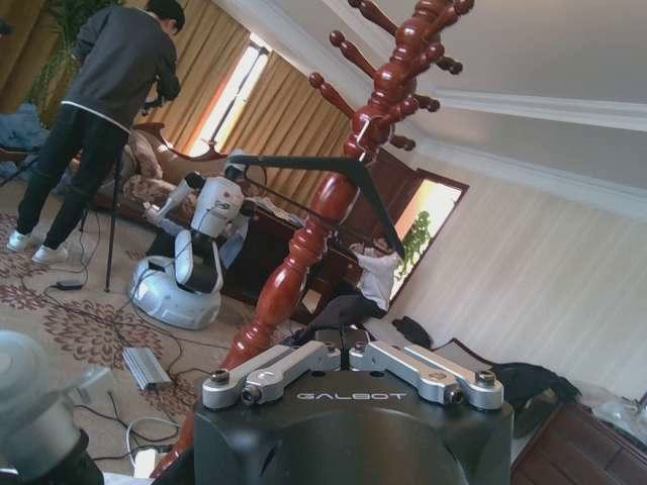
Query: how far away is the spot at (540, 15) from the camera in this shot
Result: about 216.8 cm
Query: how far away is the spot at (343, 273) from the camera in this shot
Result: about 383.1 cm
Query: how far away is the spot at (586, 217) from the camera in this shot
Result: about 340.2 cm
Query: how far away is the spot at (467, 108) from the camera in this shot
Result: about 355.7 cm
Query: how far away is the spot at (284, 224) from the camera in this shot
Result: about 338.0 cm
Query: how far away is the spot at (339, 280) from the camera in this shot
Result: about 387.3 cm
